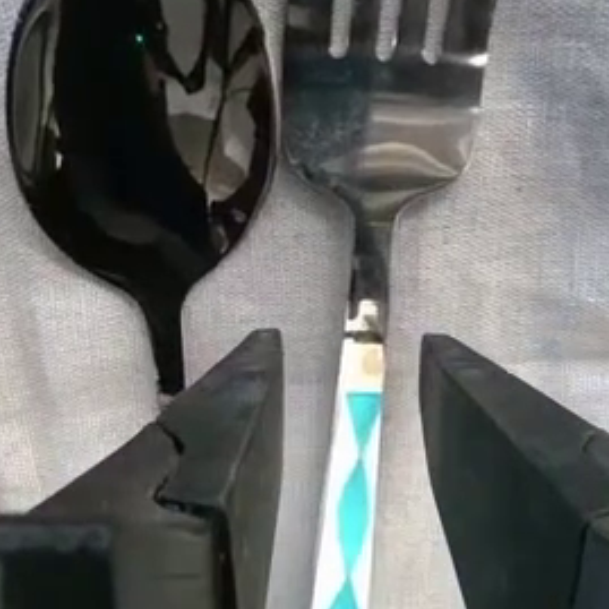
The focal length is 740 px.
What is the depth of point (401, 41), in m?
0.095
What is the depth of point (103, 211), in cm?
9.7
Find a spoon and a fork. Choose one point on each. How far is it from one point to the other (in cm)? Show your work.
Spoon: at (141, 89), depth: about 9.0 cm
Fork: at (383, 109), depth: about 9.7 cm
Difference across the image: about 3.1 cm
Depth difference = 9.7 - 9.0 = 0.7 cm
Distance = sqrt(difference across the image^2 + depth difference^2) = sqrt(3.1^2 + 0.7^2) = 3.2 cm
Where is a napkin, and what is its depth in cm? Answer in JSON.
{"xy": [564, 261], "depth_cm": 11.1}
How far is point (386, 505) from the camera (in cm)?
12.6
